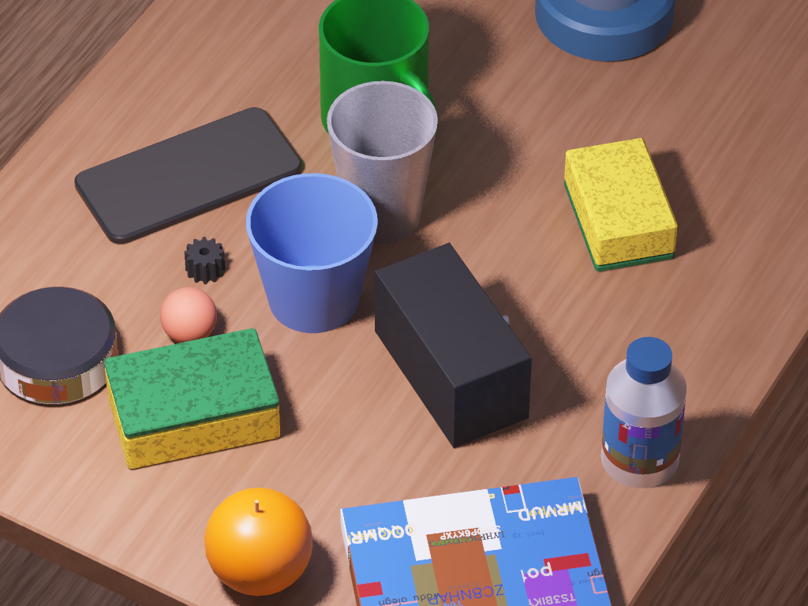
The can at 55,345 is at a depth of 2.27m.
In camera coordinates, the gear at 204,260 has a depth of 2.34m.
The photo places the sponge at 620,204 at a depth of 2.35m.
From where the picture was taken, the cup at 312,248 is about 2.35m away.
